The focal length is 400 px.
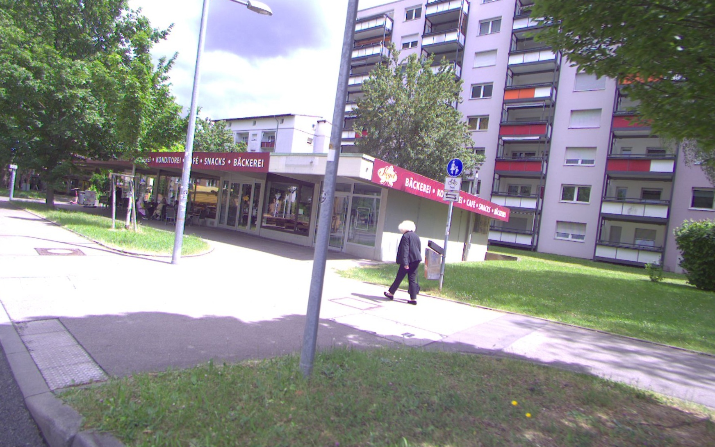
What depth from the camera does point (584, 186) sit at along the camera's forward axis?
99.6 ft

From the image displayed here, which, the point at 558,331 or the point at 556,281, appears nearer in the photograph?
the point at 558,331

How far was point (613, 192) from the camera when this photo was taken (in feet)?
95.0

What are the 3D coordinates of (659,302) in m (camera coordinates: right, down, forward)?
(8.47, 2.13, 11.26)

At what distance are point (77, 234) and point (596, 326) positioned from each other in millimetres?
13414

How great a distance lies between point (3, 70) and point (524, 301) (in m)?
22.8

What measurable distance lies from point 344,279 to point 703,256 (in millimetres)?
15348

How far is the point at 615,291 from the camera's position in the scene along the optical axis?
1261 cm

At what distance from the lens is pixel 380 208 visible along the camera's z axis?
15454 mm

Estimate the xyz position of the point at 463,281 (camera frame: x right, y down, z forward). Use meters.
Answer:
(3.02, 1.58, 11.51)

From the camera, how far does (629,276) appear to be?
19.6 m

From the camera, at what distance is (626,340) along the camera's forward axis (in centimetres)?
658

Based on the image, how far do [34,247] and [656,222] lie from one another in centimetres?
3167

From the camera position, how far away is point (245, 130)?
7494cm

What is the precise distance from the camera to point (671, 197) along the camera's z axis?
2587 cm

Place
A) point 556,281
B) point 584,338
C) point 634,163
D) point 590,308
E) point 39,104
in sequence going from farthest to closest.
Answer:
1. point 634,163
2. point 39,104
3. point 556,281
4. point 590,308
5. point 584,338

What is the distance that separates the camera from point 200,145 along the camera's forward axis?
55.5 metres

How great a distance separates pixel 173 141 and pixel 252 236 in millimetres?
6217

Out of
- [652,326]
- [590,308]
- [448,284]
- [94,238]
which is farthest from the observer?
[94,238]

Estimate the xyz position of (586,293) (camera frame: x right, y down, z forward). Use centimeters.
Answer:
(665, 195, 1163)

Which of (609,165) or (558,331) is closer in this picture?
(558,331)

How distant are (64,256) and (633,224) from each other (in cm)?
3205
